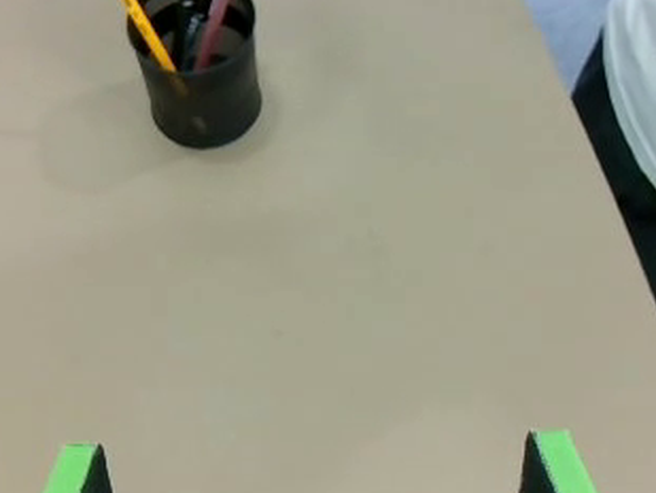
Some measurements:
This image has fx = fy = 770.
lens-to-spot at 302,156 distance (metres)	0.55
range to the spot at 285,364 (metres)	0.49
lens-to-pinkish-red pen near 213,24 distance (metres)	0.47
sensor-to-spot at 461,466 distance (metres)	0.47
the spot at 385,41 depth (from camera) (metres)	0.58
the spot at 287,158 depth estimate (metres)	0.54
